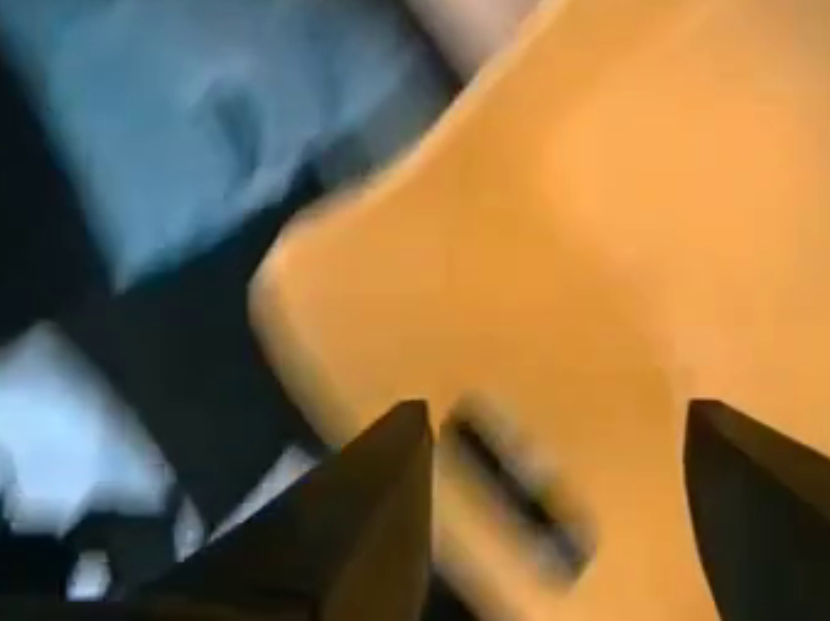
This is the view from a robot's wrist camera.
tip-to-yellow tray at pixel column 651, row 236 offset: 0.025 m right; 0.004 m up; 0.080 m forward
